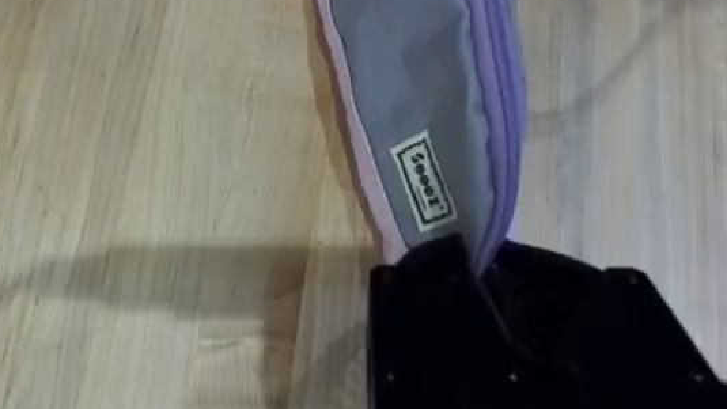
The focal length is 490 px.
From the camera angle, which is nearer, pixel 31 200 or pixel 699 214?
pixel 31 200

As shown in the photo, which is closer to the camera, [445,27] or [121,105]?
[445,27]

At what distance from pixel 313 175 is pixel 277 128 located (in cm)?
3.1

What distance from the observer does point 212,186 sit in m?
0.245

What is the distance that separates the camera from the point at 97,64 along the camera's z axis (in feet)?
0.799

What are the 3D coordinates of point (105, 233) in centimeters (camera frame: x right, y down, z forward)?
(-12.1, 1.3, 23.0)

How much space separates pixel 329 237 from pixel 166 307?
0.085 m

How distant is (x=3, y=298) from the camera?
21.6cm

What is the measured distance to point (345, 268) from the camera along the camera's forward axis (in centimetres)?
25.3

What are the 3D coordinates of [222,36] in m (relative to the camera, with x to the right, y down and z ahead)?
(-0.075, -0.089, 0.261)

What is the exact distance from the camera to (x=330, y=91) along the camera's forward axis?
0.269m

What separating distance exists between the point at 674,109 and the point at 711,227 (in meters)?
0.078

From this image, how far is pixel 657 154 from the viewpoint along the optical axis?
31.0cm

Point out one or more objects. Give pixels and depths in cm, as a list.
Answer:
- bag (423,109): 19.9 cm

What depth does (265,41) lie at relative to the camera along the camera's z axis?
26.6 cm

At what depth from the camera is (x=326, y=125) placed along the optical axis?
265 mm

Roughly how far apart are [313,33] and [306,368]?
17.7 centimetres

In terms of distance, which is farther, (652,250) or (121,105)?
(652,250)
